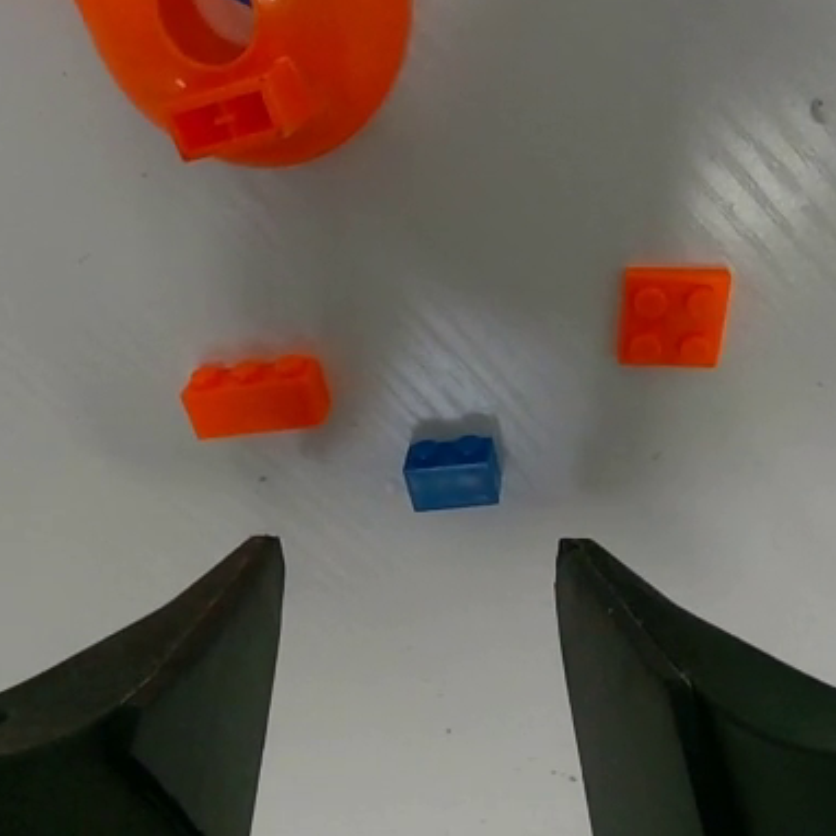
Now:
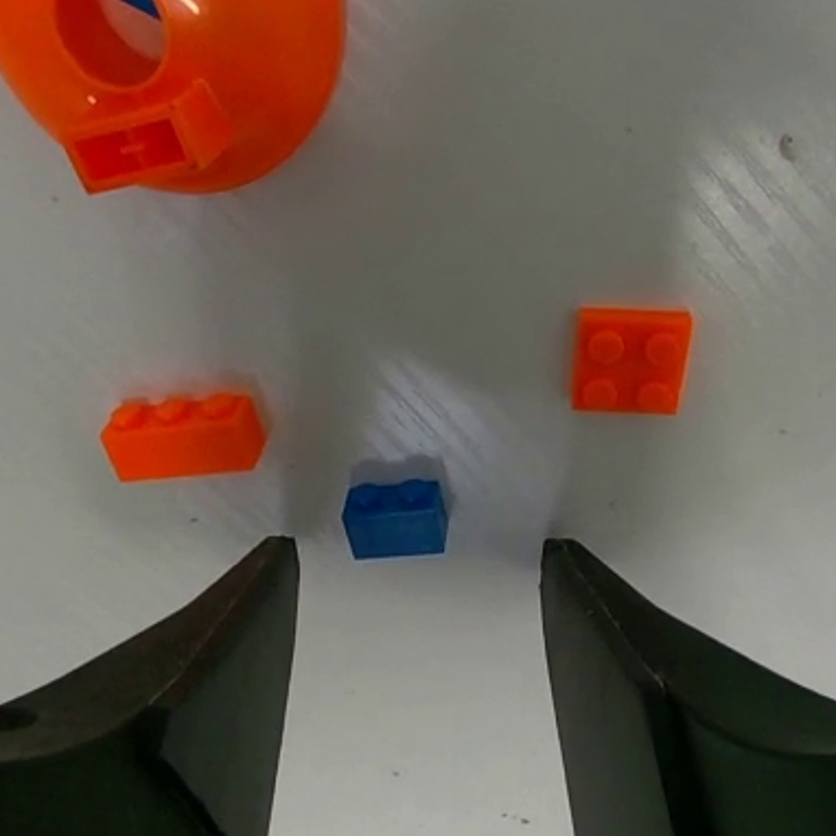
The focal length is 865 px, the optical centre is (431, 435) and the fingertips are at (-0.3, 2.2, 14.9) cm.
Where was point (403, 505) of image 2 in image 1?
[460, 459]
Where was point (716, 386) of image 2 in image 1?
[754, 340]
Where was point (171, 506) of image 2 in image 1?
[243, 465]
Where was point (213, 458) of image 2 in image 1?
[283, 416]
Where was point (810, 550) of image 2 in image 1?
out of view
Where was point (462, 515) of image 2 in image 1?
[515, 468]
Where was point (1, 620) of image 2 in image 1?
[80, 581]
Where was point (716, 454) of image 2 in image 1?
[755, 406]
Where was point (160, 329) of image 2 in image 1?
[237, 296]
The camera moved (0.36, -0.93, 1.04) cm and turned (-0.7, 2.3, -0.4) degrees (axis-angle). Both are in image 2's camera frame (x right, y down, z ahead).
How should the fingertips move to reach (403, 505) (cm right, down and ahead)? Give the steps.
Same point in image 1: (460, 459)
Lens distortion: small
Corrected for the turn = (460, 459) rotated by (0.7, -2.3, 0.4) degrees = (425, 448)
Shift in y = 448 - 505 = -57 px
Pixels from centre = 448 - 435 = 13 px
Depth = (focal length * move down - pixels from centre * move ahead) / shift = (865 * (-0.93) - 13 * 1.04) / (-57) = (-804.45 - 13.52) / (-57) = -817.97 / (-57) = 14.4 cm
Right of the camera = (x - centre x) * depth / focal length = (403 - 431) * 14.4 / 865 = -0.5 cm
Down from the camera = (y - centre y) * depth / focal length = (505 - 435) * 14.4 / 865 = 1.2 cm
Offset = (right, down, depth) - fingertips = (-0.5, 1.2, 14.4) - (-0.3, 2.2, 14.9) = (-0.2, -1.0, -0.5) cm
Is that point where the fingertips would close? maybe
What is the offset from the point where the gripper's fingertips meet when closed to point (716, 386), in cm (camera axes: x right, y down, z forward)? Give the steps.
Same point in image 1: (754, 340)
Lens distortion: small
Corrected for the turn = (754, 340) rotated by (0.7, -2.3, 0.4) degrees = (716, 333)
Shift in y = 333 - 386 = -53 px
Pixels from centre = 333 - 435 = -102 px
Depth = (focal length * move down - pixels from centre * move ahead) / shift = (865 * (-0.93) - (-102) * 1.04) / (-53) = (-804.45 - (-106.08)) / (-53) = -698.37 / (-53) = 13.2 cm
Right of the camera = (x - centre x) * depth / focal length = (716 - 431) * 13.2 / 865 = 4.3 cm
Down from the camera = (y - centre y) * depth / focal length = (386 - 435) * 13.2 / 865 = -0.7 cm
Offset = (right, down, depth) - fingertips = (4.3, -0.7, 13.2) - (-0.3, 2.2, 14.9) = (4.6, -2.9, -1.7) cm
Is that point where the fingertips would close? no
